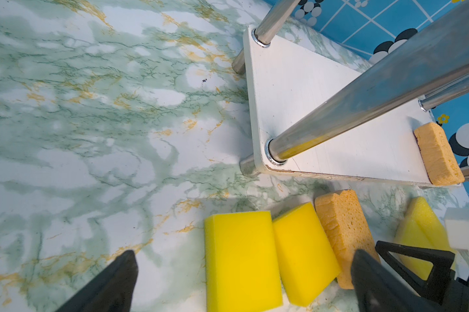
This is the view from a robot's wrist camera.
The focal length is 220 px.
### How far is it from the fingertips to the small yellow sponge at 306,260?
roughly 200 millimeters

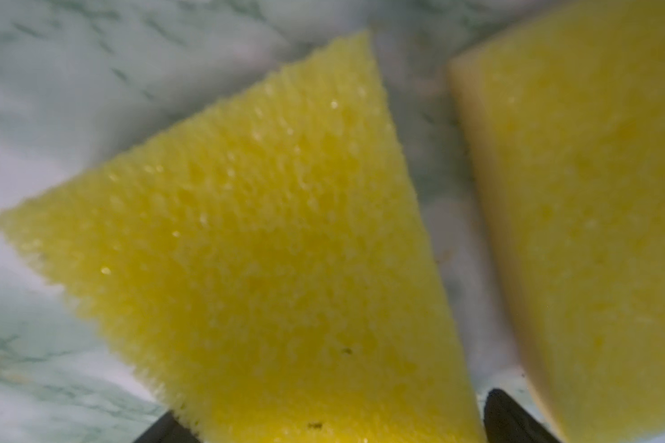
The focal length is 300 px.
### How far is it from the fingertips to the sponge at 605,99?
roughly 95 millimeters

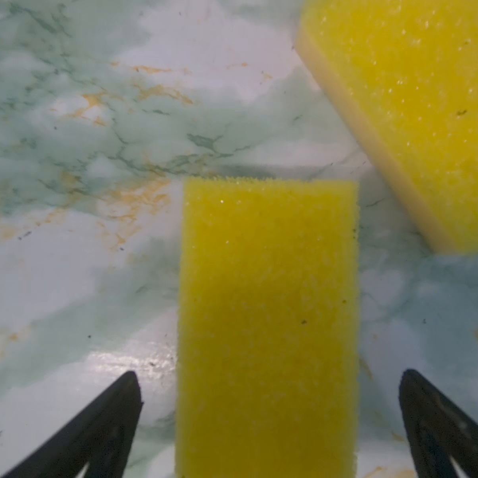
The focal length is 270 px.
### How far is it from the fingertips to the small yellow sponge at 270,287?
roughly 32 millimeters

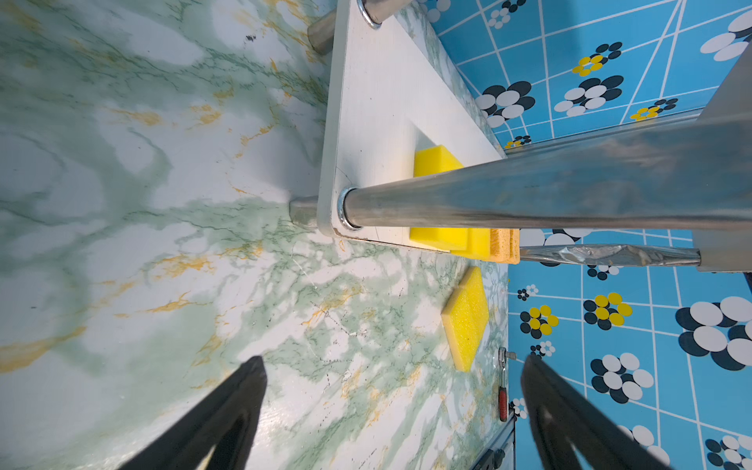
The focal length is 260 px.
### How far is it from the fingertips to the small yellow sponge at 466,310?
roughly 405 millimeters

